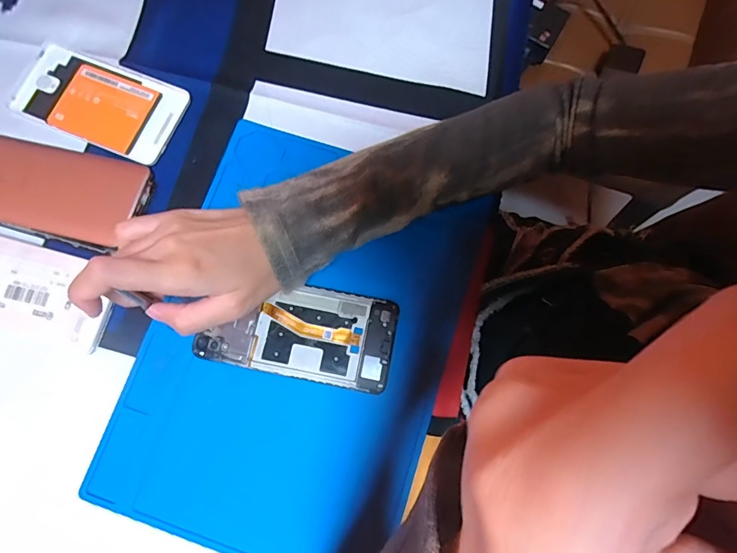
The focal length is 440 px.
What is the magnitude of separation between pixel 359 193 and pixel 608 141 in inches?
6.92

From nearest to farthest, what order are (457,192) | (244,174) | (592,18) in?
(457,192) → (244,174) → (592,18)

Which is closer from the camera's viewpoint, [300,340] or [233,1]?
[300,340]

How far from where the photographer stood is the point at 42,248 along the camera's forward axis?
35.4cm

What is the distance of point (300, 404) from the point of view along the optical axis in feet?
1.161

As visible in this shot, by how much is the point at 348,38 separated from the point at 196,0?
152 millimetres

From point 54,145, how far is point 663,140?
0.469m

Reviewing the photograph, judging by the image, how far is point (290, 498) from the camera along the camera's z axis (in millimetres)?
330

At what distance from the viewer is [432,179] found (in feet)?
1.033

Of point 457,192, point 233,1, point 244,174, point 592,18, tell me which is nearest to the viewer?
point 457,192

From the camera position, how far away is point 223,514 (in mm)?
320

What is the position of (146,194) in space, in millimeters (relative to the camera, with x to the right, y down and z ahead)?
(-187, -69, 368)

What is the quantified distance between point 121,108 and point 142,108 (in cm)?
1.9

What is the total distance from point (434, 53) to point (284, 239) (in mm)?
242

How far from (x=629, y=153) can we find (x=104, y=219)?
0.403 m

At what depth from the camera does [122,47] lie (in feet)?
1.319

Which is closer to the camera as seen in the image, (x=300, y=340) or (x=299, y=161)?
(x=300, y=340)

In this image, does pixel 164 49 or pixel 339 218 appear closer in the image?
pixel 339 218

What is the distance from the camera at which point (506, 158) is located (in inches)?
12.67

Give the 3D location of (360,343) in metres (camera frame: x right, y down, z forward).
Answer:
(-0.006, 0.052, 0.337)

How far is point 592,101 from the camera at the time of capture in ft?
1.025

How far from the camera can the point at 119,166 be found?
37.2 cm

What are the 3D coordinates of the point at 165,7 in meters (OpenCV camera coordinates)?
(-0.192, -0.254, 0.413)
